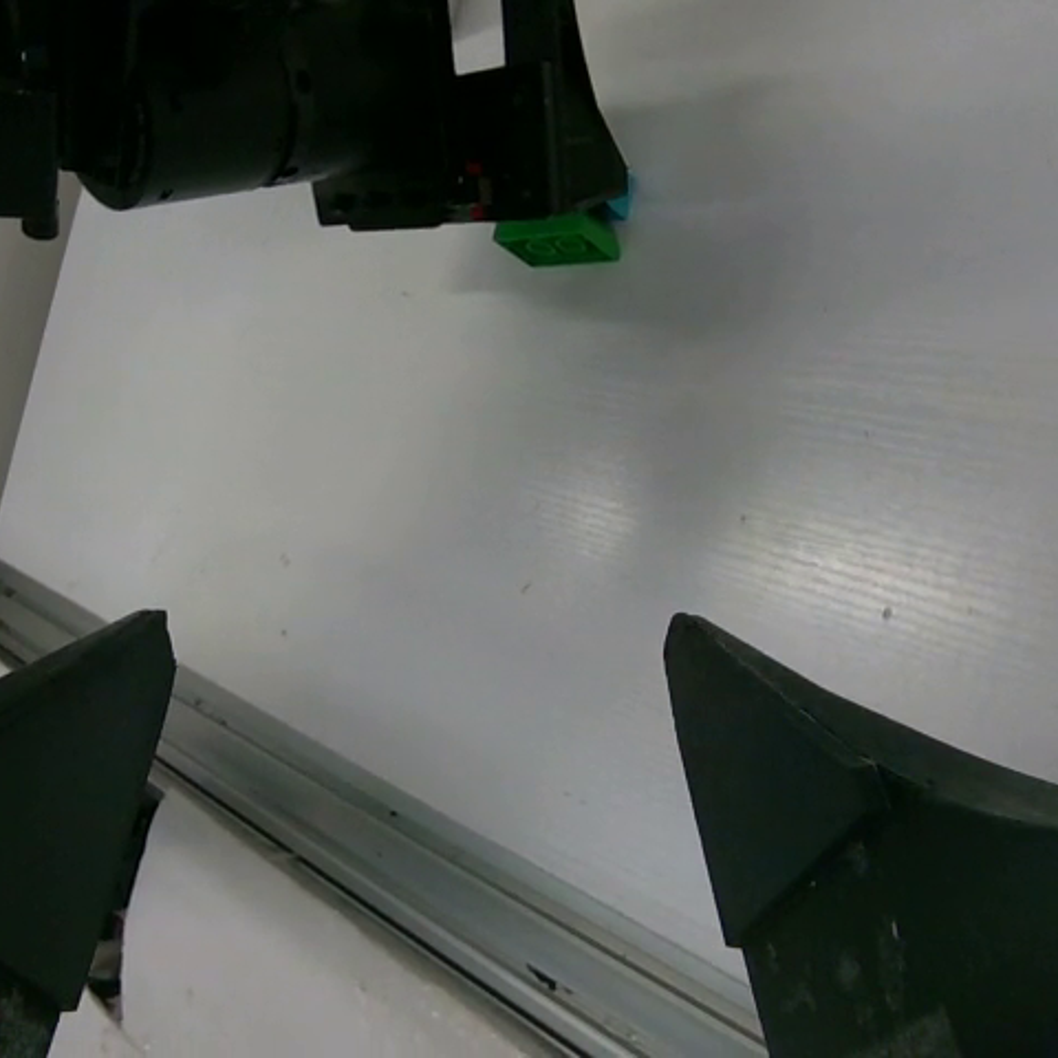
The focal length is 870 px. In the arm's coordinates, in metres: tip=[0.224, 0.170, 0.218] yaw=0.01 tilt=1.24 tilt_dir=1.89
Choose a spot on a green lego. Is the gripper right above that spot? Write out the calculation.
Green lego: at (574, 236)
Where the gripper would land: (815, 690)
Error right in the image ~ -0.069 m
Error up in the image ~ 0.188 m
Image right, in the arm's axes = (cos(yaw), sin(yaw)) = (cos(0.01), sin(0.01)) = (1.000, 0.010)
Image up, in the arm's axes = (-sin(yaw), cos(yaw)) = (-0.010, 1.000)
Move = error right * image right + error up * image up = -0.069 * (1.000, 0.010) + 0.188 * (-0.010, 1.000) = (-0.071, 0.187) m
New position = tip + move = (0.224, 0.170) + (-0.071, 0.187) = (0.153, 0.357) m
Distance to move = sqrt((-0.071)**2 + 0.187**2) = 0.200 m
Lined up (within 0.02 m)? 0.200 >= 0.02, so no
